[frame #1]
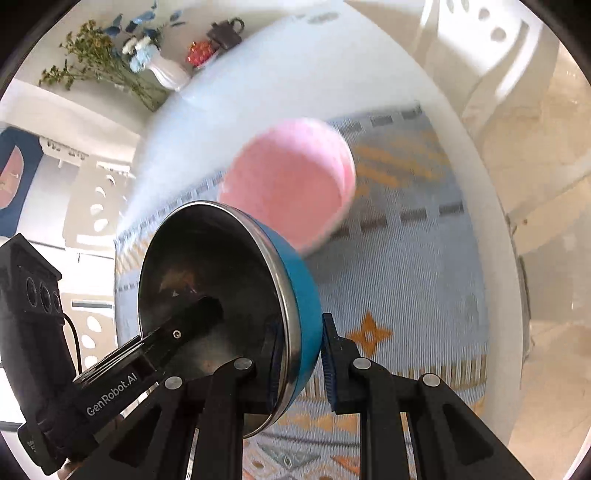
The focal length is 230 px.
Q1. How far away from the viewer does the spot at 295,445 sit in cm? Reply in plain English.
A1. The spot at 295,445 appears at a camera distance of 19.7 centimetres.

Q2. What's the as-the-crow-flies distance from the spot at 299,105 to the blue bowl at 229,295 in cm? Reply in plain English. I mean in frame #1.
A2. The distance of the spot at 299,105 from the blue bowl at 229,295 is about 27.1 centimetres.

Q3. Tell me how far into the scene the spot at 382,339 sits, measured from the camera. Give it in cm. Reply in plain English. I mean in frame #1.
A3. As far as I can tell, the spot at 382,339 is 18.4 centimetres from the camera.

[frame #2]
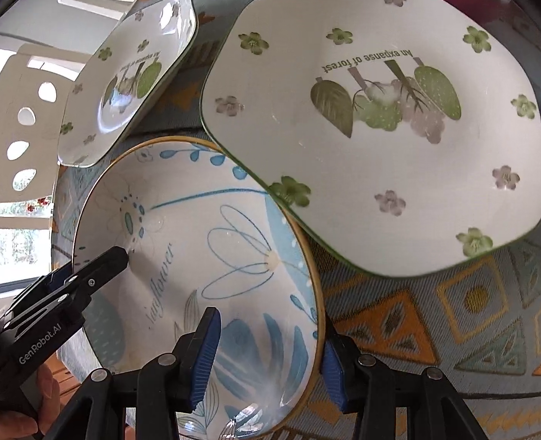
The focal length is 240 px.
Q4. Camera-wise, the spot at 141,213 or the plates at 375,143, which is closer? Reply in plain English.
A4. In the comparison between the spot at 141,213 and the plates at 375,143, the closer to the camera is the plates at 375,143.

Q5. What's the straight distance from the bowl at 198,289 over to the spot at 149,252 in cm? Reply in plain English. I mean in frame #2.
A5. The bowl at 198,289 and the spot at 149,252 are 4.6 centimetres apart.

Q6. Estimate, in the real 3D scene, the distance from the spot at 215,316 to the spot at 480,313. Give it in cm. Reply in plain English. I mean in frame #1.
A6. The real-world distance between the spot at 215,316 and the spot at 480,313 is approximately 21.6 centimetres.

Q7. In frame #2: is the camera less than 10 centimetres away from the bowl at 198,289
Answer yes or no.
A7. no

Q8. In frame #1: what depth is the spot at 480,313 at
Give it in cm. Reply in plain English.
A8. The spot at 480,313 has a depth from the camera of 14.9 centimetres.

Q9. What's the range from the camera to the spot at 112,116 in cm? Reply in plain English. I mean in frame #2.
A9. From where the picture was taken, the spot at 112,116 is about 15.2 centimetres away.

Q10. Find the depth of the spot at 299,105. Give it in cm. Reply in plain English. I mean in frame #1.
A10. From where the picture was taken, the spot at 299,105 is about 26.4 centimetres away.

